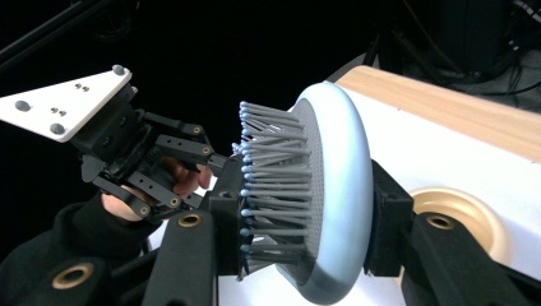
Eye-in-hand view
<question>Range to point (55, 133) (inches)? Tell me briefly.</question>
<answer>From the viewpoint of this photo, point (55, 133) is 7 inches away.</answer>
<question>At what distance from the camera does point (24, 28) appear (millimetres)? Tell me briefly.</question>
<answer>From the lens, point (24, 28) is about 779 millimetres away.</answer>
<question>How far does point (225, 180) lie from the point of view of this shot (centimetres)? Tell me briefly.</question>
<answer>The estimated depth of point (225, 180) from the camera is 8 centimetres.</answer>
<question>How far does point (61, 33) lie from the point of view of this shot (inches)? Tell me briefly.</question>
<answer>The range from the camera to point (61, 33) is 32 inches.</answer>
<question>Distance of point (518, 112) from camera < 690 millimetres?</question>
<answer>yep</answer>
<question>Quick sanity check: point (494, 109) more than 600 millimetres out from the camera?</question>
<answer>nope</answer>
